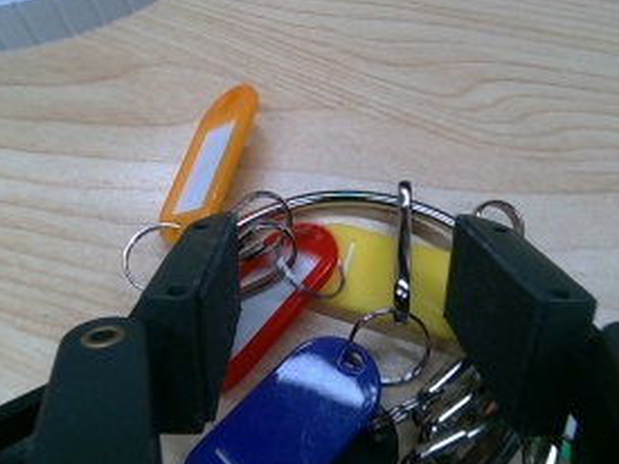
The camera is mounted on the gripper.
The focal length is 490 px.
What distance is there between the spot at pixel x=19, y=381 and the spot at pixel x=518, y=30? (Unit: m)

I get 0.169 m.

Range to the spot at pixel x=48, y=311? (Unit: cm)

I'd say 11.4 cm.

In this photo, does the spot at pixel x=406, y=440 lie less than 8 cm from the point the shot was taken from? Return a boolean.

false

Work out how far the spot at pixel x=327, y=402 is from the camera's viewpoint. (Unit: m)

Around 0.099 m.

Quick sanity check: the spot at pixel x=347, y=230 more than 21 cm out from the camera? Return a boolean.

false

